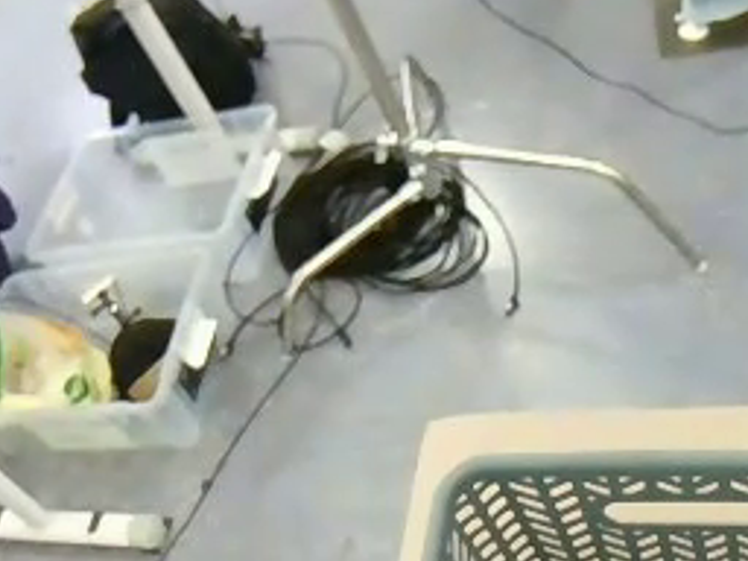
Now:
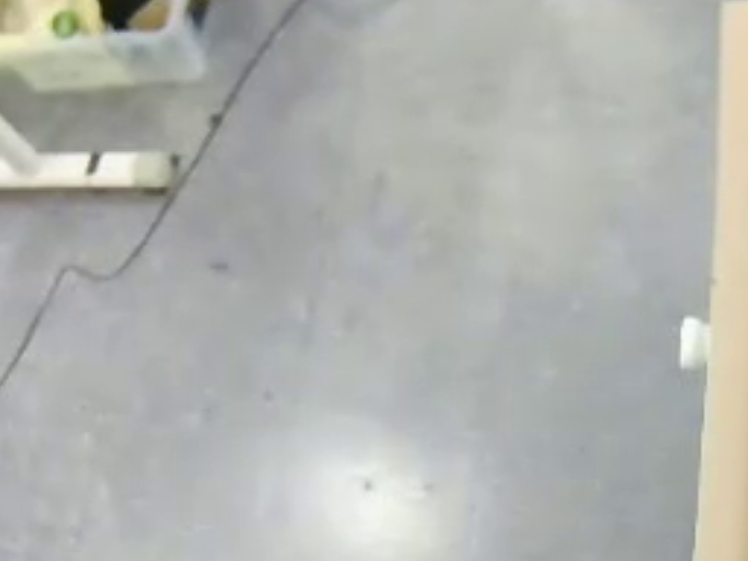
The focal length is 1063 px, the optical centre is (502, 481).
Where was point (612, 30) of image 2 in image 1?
[567, 391]
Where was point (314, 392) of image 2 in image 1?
out of view
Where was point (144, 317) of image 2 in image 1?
out of view
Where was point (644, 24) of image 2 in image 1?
[598, 383]
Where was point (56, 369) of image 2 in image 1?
out of view
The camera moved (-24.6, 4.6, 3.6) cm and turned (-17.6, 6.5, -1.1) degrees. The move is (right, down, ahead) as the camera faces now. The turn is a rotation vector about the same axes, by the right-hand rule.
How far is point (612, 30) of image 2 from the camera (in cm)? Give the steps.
Same point in image 1: (567, 391)
Lens distortion: too large to triangulate
Estimated depth ≈ 154.6 cm
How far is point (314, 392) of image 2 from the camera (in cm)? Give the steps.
Same point in image 1: out of view, so can't triangulate
Estimated depth ≈ 149.3 cm
